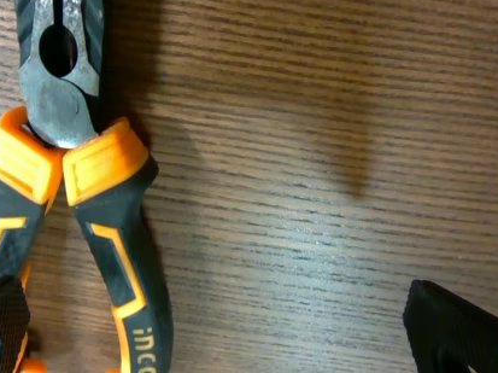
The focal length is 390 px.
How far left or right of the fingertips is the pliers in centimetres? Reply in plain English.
4.0 centimeters to the left, more or less.
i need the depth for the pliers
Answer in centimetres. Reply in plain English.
Its depth is about 9.0 centimeters.
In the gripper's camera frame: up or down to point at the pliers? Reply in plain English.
Direction: up.
